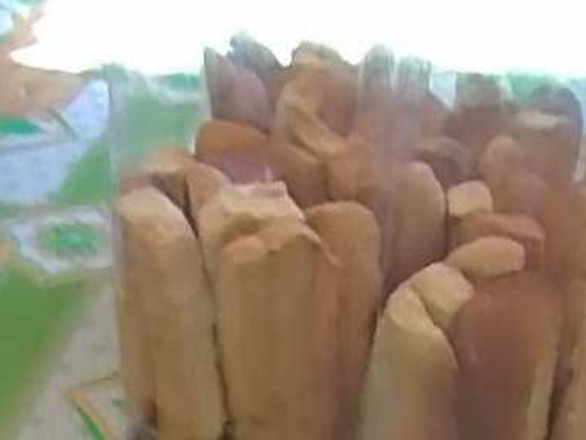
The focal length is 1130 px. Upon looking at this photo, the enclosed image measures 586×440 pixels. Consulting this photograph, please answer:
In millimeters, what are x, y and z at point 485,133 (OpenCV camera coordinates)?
(97, -44, 577)

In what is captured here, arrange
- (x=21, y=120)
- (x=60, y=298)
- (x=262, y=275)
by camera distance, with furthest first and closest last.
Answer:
(x=21, y=120) → (x=60, y=298) → (x=262, y=275)

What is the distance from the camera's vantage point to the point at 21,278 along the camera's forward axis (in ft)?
2.223

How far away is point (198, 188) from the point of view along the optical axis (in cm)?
48.7

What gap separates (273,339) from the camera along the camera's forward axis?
0.478 m

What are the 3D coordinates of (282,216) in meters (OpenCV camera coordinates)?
(-0.004, -0.002, 0.470)

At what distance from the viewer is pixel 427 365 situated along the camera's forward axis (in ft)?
1.543

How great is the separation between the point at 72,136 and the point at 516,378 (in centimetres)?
49.0

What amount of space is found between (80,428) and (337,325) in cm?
15.6

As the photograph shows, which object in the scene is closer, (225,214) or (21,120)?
(225,214)

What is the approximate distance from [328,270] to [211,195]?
0.063 metres

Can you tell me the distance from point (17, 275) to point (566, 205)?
339 millimetres

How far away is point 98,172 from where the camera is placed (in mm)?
796

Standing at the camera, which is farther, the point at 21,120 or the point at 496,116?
the point at 21,120

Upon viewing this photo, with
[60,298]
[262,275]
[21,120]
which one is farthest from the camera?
[21,120]

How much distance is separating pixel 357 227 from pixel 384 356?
0.184 feet

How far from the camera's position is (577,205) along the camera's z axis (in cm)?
49.8

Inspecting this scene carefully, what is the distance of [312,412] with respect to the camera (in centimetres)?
50.4

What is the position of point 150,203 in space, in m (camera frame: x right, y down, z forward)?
(-0.060, -0.007, 0.472)

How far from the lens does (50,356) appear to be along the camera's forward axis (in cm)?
61.3

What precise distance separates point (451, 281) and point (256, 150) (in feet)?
0.376

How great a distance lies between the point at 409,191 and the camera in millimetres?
490

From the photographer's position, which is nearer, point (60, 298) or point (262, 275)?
point (262, 275)
